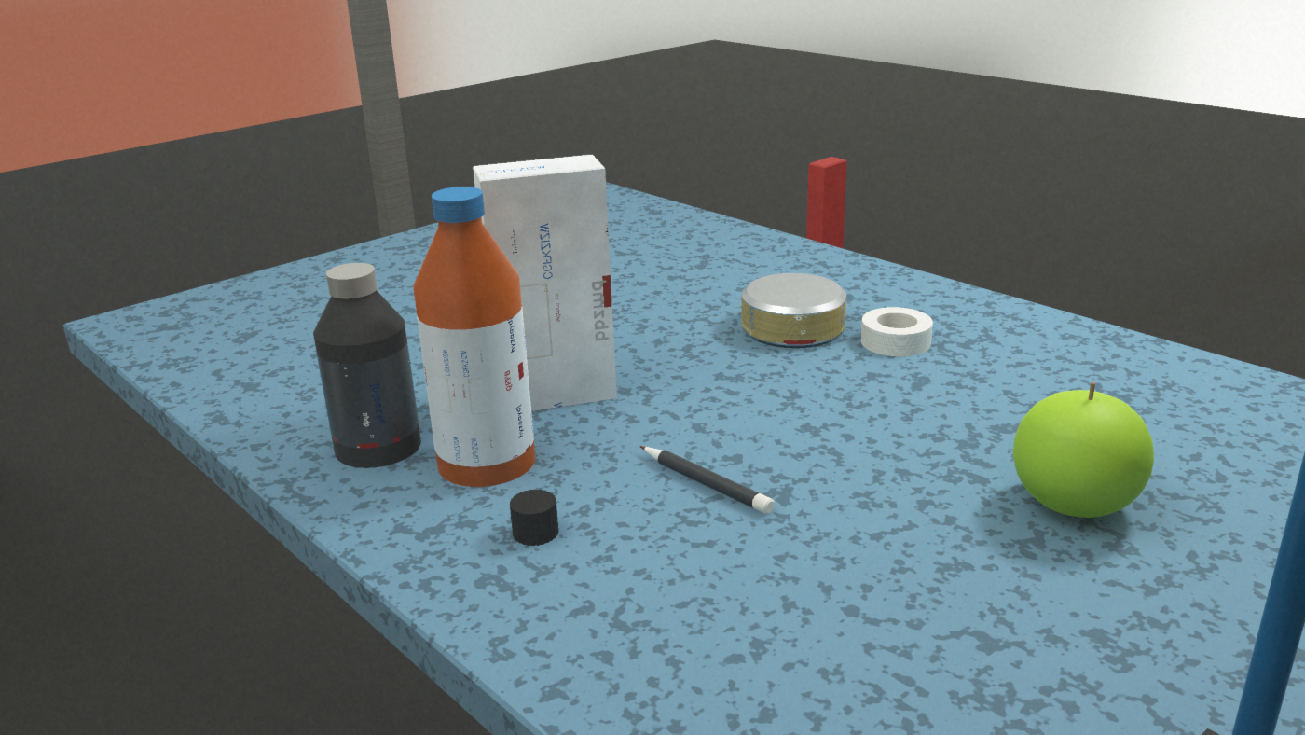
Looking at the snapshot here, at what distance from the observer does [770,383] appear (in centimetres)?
81.7

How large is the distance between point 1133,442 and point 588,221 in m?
0.36

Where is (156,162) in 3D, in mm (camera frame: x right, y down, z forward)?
(-1985, -818, 4377)

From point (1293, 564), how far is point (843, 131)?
4.27 metres

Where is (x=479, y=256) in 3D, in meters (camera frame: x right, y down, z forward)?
(-0.102, -0.066, 0.647)

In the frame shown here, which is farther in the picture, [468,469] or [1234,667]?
[468,469]

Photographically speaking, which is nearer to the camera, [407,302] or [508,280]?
[508,280]

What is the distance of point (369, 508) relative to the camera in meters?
0.68

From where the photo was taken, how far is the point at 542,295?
2.470 feet

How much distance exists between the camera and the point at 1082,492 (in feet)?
2.00

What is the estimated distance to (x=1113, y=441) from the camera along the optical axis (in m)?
0.60

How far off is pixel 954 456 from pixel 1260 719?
0.32 meters

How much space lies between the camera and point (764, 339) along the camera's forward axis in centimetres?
87.5

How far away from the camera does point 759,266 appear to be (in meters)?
1.04

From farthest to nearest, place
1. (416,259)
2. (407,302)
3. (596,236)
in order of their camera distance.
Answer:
(416,259)
(407,302)
(596,236)

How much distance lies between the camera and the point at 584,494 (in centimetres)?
68.4

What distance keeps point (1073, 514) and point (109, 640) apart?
154.4 centimetres
